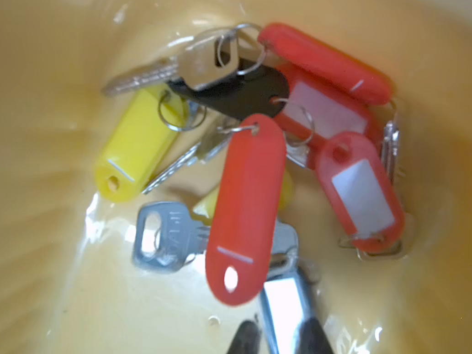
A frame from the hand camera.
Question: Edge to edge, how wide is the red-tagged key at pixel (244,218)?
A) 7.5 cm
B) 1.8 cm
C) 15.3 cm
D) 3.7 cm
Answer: B

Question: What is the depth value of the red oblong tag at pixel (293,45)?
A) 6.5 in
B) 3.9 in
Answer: B

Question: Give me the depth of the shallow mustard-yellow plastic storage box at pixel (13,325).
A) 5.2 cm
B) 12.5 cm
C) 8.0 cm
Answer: B

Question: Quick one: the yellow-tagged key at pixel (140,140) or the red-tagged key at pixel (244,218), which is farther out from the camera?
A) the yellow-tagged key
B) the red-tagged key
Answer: A

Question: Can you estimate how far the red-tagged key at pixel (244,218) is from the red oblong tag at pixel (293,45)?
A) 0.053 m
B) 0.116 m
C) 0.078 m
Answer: A

